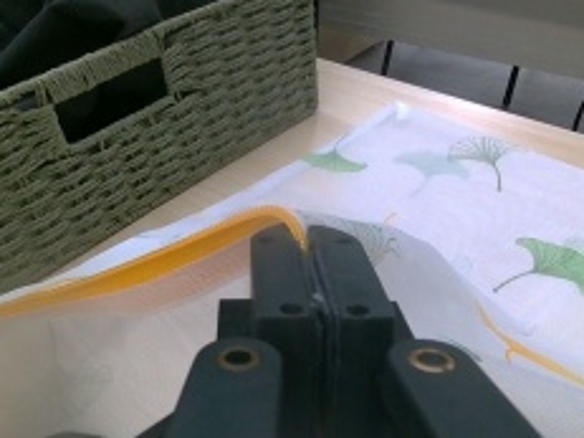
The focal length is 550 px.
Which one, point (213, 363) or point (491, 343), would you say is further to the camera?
point (491, 343)

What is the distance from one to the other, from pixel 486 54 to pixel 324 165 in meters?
1.220

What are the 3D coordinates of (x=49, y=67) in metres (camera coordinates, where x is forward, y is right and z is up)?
(0.334, -0.151, 0.094)

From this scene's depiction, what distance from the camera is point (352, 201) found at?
38.9 cm

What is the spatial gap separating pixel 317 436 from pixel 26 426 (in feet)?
0.548

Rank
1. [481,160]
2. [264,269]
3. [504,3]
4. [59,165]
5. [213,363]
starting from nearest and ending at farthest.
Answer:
[213,363] → [264,269] → [59,165] → [481,160] → [504,3]

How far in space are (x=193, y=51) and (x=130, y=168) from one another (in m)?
0.090

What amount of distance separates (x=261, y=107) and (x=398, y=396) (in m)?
0.392

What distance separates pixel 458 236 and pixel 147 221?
0.211 metres

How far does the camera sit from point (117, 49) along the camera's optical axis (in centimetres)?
32.9

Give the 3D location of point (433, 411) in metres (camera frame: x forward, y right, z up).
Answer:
(0.061, 0.016, -0.021)

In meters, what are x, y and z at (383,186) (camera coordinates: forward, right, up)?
(0.401, 0.064, 0.023)

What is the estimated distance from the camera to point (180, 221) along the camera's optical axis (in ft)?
1.277

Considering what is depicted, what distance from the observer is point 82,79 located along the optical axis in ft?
1.042

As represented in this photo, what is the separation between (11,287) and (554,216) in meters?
0.346

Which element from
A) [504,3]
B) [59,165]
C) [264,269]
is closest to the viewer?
[264,269]

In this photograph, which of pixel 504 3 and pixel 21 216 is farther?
pixel 504 3

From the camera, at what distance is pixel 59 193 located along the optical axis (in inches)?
13.16

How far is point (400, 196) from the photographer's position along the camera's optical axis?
0.391 m

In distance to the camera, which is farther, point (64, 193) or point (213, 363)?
point (64, 193)

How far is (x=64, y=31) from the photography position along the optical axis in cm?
33.0

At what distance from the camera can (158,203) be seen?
0.397m

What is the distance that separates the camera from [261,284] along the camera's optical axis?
88 mm
